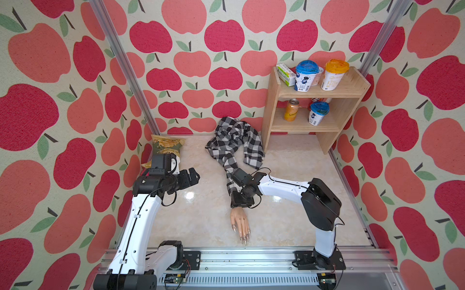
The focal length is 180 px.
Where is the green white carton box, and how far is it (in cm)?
(286, 75), 83.4 cm
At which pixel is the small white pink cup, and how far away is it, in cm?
(315, 81), 83.4 cm
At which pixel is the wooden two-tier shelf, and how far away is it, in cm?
(314, 110), 91.8 cm
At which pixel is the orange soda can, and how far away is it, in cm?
(291, 111), 94.2 cm
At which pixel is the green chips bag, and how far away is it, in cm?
(161, 144), 106.8 cm
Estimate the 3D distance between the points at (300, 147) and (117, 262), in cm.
109.4
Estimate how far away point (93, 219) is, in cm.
70.1
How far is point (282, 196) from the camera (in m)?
0.594
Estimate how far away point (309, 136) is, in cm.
124.8
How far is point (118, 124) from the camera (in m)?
0.849
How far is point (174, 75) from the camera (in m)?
0.954
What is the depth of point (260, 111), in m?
1.127
